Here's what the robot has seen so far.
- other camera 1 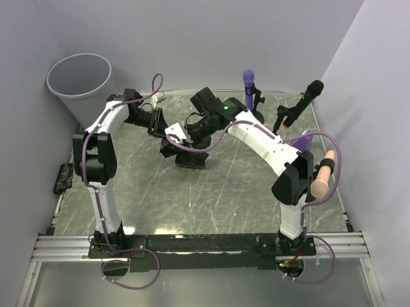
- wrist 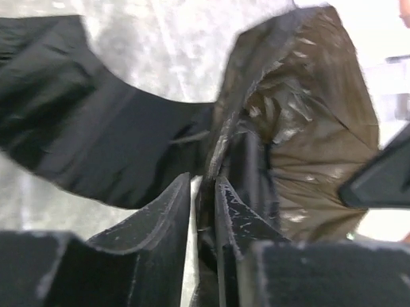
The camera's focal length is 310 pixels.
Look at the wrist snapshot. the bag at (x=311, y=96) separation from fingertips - 9.7 centimetres
